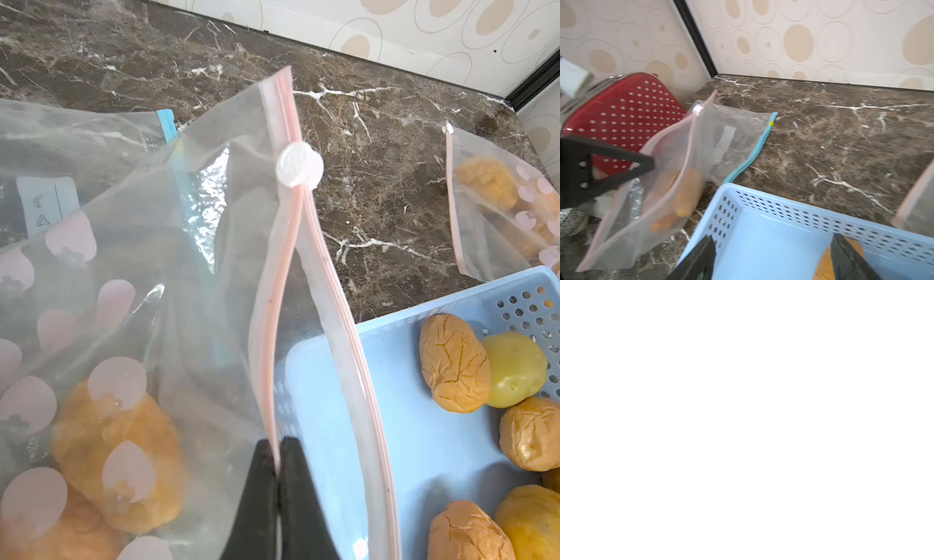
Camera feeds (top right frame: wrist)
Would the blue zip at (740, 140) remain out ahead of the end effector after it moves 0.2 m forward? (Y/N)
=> Y.
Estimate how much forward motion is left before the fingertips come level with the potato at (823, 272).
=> 6.5 cm.
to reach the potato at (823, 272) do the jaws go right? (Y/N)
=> Y.
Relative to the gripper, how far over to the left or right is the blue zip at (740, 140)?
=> 9.0 cm left.
